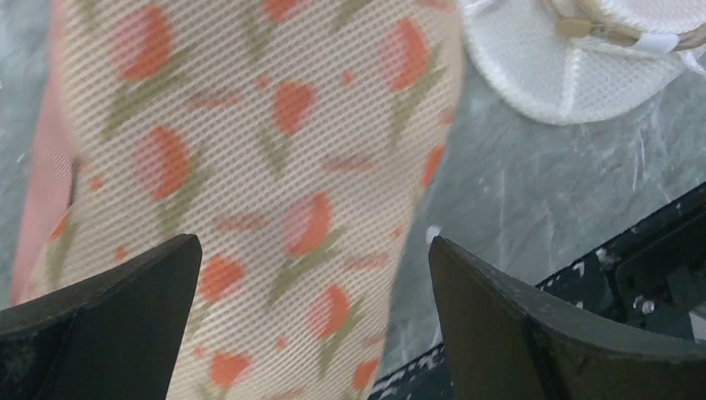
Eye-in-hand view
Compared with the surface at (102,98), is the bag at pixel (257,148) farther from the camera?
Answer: yes
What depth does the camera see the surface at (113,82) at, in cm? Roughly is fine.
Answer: 16
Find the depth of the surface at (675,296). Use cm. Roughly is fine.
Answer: 33
